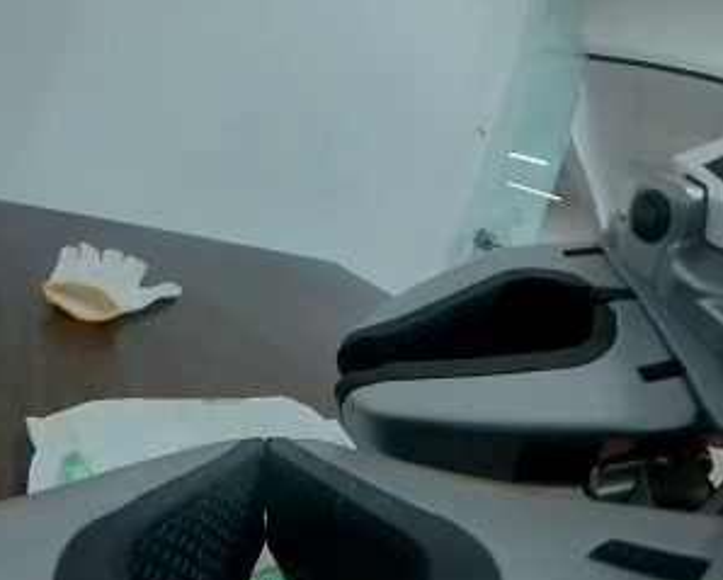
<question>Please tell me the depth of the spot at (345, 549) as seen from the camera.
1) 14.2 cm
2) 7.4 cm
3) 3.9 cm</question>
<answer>2) 7.4 cm</answer>
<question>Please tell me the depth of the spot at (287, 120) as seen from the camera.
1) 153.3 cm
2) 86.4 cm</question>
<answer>2) 86.4 cm</answer>
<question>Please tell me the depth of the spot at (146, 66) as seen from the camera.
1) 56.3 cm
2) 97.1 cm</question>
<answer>1) 56.3 cm</answer>
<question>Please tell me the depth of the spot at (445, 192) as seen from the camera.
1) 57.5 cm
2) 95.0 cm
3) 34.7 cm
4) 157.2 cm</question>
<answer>4) 157.2 cm</answer>
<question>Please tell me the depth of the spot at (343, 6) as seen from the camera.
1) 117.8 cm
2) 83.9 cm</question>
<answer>2) 83.9 cm</answer>
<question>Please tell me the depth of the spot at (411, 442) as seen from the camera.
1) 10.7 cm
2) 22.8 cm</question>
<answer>1) 10.7 cm</answer>
